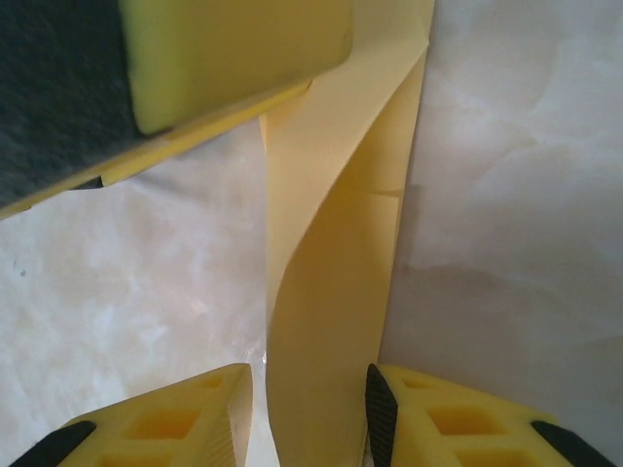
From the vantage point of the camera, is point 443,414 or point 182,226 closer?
point 443,414

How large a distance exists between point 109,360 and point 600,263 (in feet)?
0.527

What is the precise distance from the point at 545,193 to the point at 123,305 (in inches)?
5.60

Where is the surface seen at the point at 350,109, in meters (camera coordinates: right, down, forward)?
(0.010, -0.032, 0.097)

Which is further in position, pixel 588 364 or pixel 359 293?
pixel 359 293

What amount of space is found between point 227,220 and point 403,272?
0.190 ft

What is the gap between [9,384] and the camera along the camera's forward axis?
18.8cm

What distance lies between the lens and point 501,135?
0.082m

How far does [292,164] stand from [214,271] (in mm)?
44

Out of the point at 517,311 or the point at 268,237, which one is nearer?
the point at 517,311

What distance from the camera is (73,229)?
16.4 cm

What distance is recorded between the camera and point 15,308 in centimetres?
18.8

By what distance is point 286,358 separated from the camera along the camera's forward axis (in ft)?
0.347

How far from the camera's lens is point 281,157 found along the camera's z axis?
108mm

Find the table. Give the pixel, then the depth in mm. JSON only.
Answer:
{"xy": [506, 195], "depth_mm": 82}

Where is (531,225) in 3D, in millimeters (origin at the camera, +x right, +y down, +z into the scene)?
(46, -3, 79)

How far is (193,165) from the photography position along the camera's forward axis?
0.424 feet

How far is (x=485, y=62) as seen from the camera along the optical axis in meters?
0.085
